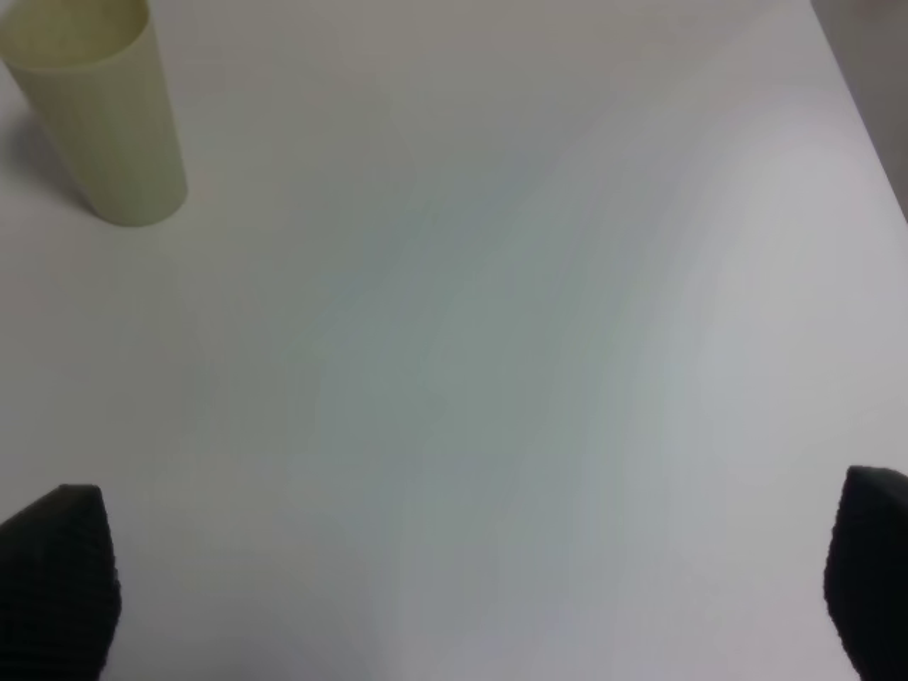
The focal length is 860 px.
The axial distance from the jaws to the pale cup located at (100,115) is 0.310 m.
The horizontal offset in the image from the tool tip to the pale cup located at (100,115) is 0.155 m left.
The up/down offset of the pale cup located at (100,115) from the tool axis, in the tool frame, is 0.016 m up.
